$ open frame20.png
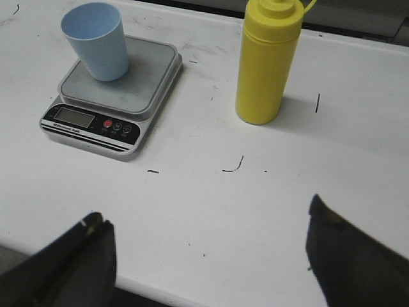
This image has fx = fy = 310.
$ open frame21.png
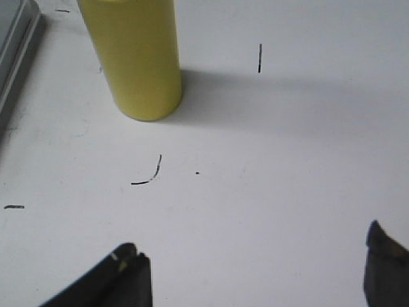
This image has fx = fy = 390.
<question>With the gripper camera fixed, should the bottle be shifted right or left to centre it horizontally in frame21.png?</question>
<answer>right</answer>
